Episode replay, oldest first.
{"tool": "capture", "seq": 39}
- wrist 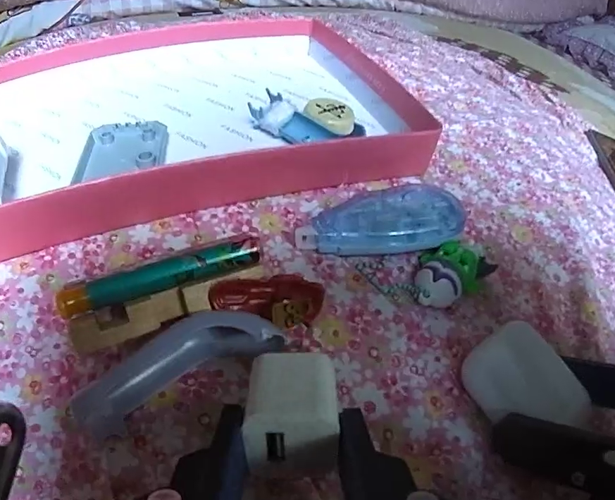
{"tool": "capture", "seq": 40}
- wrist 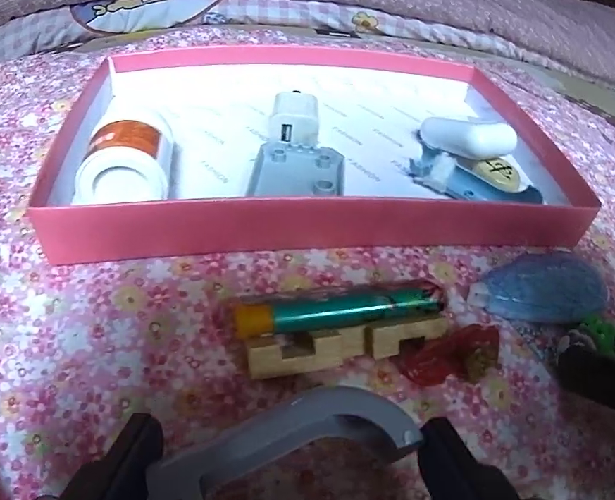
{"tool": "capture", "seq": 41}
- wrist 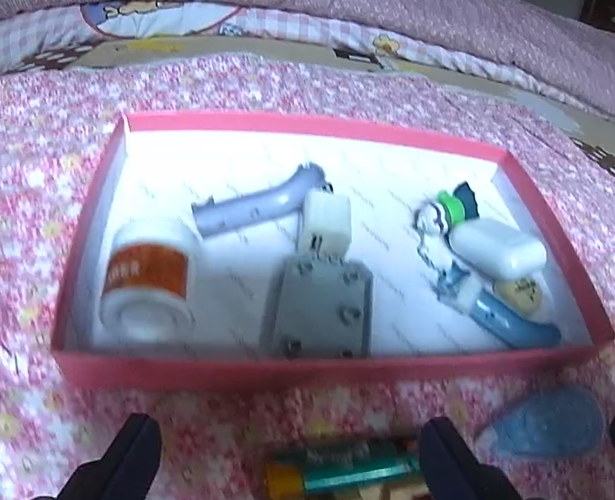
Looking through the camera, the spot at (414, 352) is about 202 mm away.
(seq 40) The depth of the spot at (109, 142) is 161 mm.
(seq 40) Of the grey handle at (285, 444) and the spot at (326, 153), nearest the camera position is the grey handle at (285, 444).
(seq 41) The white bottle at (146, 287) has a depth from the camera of 153 mm.
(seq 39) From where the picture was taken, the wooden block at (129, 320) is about 138 mm away.
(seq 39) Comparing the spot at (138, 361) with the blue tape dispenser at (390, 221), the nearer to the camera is the spot at (138, 361).
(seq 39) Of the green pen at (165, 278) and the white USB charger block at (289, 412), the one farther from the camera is the green pen.
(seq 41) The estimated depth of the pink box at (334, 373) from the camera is 164 mm.
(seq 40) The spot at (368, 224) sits 180 mm from the camera.
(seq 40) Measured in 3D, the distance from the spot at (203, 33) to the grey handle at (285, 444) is 458 mm.
